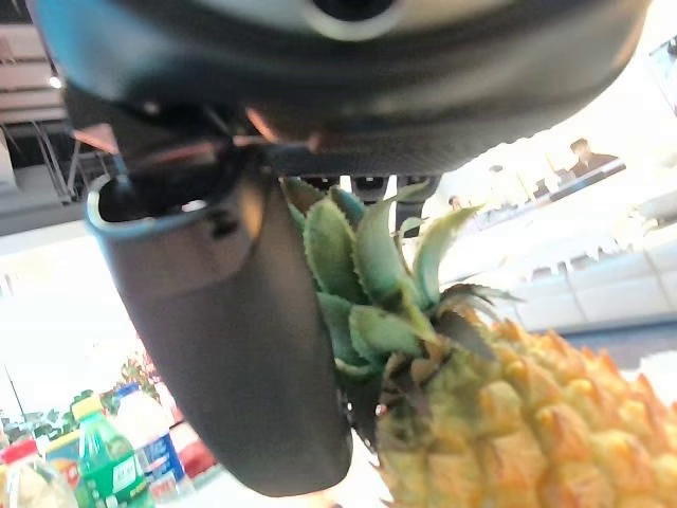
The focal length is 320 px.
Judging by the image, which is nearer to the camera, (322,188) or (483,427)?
(483,427)

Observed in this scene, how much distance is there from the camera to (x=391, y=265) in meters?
0.09

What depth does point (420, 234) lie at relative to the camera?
0.10 meters

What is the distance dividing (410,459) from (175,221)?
0.242 feet

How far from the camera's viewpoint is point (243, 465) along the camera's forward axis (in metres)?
0.08

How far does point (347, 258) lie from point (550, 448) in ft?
0.20

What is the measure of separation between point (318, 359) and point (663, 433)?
79 millimetres

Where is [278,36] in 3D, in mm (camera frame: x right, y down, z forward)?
(-7, -29, 41)

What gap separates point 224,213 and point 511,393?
7.4 centimetres

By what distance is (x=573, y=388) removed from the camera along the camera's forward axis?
0.07m

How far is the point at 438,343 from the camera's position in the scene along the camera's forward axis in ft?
0.28

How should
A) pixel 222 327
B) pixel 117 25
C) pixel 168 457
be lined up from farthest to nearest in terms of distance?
1. pixel 168 457
2. pixel 222 327
3. pixel 117 25

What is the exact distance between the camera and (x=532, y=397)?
0.239 feet

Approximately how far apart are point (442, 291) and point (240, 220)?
6.2 cm

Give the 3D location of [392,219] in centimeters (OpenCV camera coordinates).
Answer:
(1.8, -1.3, 10.1)

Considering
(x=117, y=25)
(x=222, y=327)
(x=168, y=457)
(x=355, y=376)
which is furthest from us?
(x=168, y=457)

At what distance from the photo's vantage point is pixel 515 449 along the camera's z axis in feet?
0.23

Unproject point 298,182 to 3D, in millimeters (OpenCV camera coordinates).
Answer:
(-11, -23, 94)

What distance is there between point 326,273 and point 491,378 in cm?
4.9

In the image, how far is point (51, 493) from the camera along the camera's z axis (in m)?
0.33

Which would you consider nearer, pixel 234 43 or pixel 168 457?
pixel 234 43

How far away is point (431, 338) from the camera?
8.4 centimetres

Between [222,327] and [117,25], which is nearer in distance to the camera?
[117,25]
